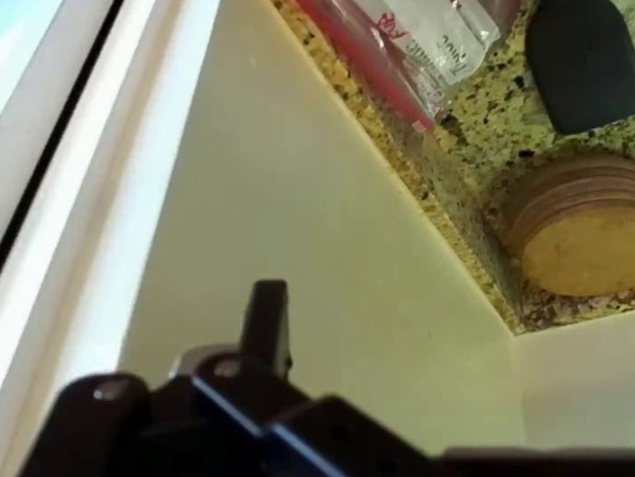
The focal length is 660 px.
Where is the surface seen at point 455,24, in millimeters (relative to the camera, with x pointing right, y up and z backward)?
(115, 177, -549)

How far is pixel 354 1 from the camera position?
0.53 meters

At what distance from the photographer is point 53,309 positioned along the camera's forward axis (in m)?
0.34

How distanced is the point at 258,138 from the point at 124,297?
0.18m

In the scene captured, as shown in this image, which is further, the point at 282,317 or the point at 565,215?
the point at 565,215

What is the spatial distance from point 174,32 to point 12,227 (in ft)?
0.56

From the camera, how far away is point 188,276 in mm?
349

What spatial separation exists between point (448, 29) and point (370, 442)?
51.4 centimetres

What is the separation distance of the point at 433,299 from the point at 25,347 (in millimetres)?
430

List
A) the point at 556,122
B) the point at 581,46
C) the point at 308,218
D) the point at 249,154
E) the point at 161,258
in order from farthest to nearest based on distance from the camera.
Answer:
the point at 556,122
the point at 581,46
the point at 308,218
the point at 249,154
the point at 161,258

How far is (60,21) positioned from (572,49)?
17.73 inches

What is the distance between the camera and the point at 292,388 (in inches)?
4.32

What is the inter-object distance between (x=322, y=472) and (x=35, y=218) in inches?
14.17

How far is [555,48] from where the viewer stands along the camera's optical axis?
627 millimetres

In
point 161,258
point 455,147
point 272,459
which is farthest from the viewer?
point 455,147

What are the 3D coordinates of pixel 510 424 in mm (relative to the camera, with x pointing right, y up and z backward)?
(229, -220, -772)

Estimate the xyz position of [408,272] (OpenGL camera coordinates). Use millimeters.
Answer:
(87, -32, -627)

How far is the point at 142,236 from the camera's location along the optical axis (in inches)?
13.33

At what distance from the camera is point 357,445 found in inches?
3.45

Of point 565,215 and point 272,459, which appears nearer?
point 272,459

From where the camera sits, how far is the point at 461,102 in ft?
2.31

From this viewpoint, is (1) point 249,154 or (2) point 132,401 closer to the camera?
(2) point 132,401

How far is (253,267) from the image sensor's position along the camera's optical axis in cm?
40.4
